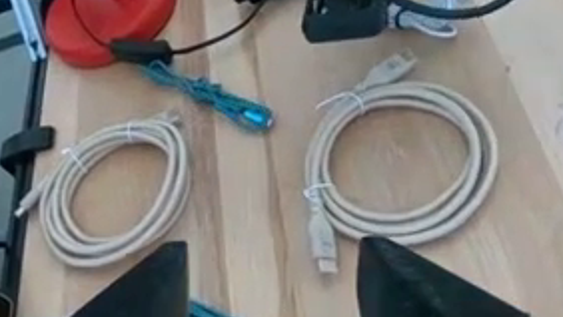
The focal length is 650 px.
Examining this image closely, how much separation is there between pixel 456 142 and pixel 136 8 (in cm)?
34.0

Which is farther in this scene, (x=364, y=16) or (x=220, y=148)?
(x=220, y=148)

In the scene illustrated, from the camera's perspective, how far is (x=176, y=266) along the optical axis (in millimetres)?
93

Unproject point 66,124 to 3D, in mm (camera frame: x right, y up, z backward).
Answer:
(-211, 33, -616)

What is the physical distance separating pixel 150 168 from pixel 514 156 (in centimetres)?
28.5

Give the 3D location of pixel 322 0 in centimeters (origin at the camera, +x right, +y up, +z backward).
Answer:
(2.7, 11.0, -45.7)

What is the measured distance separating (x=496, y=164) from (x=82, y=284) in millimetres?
323

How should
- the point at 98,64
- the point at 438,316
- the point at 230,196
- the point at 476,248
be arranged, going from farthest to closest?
the point at 98,64, the point at 230,196, the point at 476,248, the point at 438,316

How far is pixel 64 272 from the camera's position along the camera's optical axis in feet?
1.702

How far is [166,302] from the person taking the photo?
0.264 feet

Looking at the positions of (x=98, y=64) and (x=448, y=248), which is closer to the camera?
(x=448, y=248)

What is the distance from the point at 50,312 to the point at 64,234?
2.53 inches

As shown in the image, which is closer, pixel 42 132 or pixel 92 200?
pixel 92 200

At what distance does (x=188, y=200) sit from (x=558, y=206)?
26.7 centimetres

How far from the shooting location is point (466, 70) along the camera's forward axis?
51.9cm

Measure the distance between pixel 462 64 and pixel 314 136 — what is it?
5.07 inches

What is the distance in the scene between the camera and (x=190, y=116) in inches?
22.62

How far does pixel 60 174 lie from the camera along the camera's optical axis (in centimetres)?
56.1

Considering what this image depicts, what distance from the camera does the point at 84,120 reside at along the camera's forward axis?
611 mm

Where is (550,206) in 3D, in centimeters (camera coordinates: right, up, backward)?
(17.2, -3.1, -44.1)

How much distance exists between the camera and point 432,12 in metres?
0.498

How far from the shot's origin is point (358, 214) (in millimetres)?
463

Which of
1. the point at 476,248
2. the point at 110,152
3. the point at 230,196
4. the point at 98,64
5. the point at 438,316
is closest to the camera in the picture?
the point at 438,316
